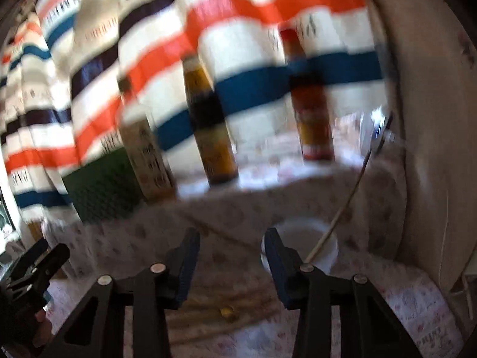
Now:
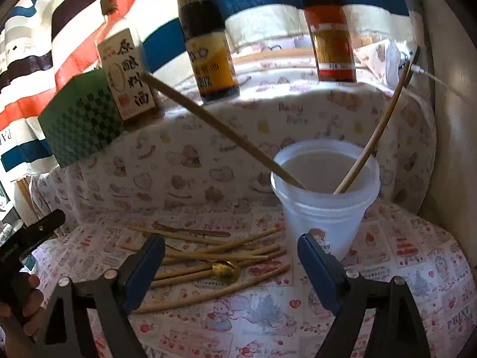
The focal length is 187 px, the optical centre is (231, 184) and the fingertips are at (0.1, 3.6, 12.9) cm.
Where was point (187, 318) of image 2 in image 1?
[203, 347]
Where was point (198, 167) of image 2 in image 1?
[207, 236]
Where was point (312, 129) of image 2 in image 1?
[295, 206]
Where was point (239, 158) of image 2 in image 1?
[238, 231]
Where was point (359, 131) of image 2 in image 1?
[334, 201]
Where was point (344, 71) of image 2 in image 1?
[323, 152]
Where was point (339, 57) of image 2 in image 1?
[319, 140]
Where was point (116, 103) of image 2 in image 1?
[138, 180]
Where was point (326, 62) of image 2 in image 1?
[309, 144]
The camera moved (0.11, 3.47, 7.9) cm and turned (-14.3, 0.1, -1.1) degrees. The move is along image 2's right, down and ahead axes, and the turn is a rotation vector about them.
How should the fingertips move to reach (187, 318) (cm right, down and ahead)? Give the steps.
Same point in image 1: (203, 347)
Lens distortion: too large to triangulate
Depth by eye: about 15.0 cm
Right of the camera: about -4.5 cm
Down from the camera: about 13.7 cm
Offset = (right, down, depth) - fingertips = (-4.5, 13.7, 15.0) - (0.1, 3.6, 12.9) = (-4.6, 10.1, 2.1) cm
Between the fingers? no
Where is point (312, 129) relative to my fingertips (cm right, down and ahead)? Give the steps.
Same point in image 1: (295, 206)
Lens distortion: too large to triangulate
Depth by eye: about 21.1 cm
Right of the camera: about 10.1 cm
Down from the camera: about -6.8 cm
Offset = (right, down, depth) - fingertips = (10.1, -6.8, 21.1) - (0.1, 3.6, 12.9) = (10.0, -10.4, 8.2) cm
Between the fingers? no
